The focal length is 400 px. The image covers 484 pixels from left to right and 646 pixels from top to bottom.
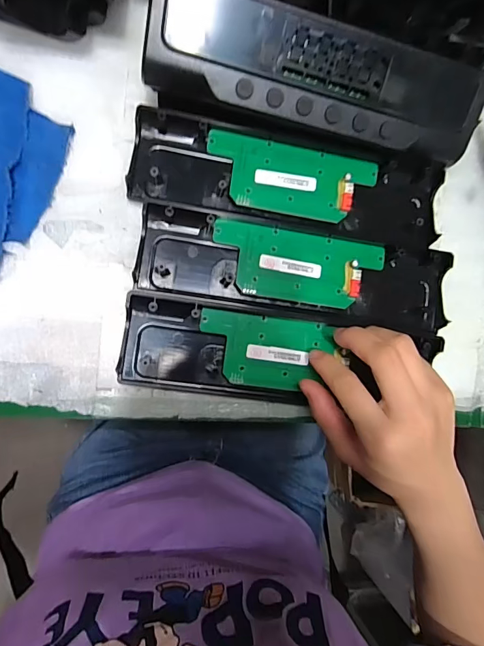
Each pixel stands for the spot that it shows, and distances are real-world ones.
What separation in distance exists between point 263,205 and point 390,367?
15.7cm

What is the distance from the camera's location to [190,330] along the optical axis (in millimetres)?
310

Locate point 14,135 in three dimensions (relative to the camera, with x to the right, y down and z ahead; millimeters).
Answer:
(-166, -137, 295)

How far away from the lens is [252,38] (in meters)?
0.263

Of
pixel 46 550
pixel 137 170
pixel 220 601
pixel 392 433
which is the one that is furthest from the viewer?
pixel 46 550

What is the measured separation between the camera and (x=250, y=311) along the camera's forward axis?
311 millimetres

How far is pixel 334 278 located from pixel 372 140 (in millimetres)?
106

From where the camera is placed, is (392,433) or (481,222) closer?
(392,433)

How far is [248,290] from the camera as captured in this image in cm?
30.9

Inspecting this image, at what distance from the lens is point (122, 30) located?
0.316 meters

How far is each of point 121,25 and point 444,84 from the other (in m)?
0.248

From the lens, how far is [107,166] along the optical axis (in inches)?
12.14

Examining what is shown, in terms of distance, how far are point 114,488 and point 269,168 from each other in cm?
36.5

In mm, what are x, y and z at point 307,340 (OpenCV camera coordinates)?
(51, 13, 315)

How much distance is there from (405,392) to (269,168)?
19.6cm

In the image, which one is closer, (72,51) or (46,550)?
(72,51)

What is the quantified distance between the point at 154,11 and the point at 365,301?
25.0cm

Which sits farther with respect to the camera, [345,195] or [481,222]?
[481,222]

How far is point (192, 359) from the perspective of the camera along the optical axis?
310 millimetres

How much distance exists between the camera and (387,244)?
1.094 ft

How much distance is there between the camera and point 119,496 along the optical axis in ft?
1.367

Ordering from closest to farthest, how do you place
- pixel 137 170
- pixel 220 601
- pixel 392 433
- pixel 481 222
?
pixel 392 433
pixel 220 601
pixel 137 170
pixel 481 222

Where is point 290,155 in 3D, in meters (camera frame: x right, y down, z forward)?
(0.039, -0.133, 0.321)
